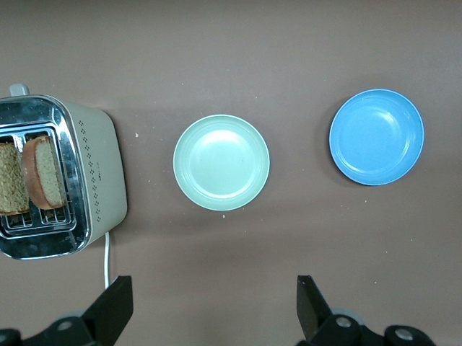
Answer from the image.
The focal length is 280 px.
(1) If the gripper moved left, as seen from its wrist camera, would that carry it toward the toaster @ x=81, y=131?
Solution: yes
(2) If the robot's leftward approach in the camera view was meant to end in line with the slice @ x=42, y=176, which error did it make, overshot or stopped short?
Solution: stopped short
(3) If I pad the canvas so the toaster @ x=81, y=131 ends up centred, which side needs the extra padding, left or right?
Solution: left
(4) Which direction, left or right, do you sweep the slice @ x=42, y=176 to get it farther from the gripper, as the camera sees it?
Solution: left
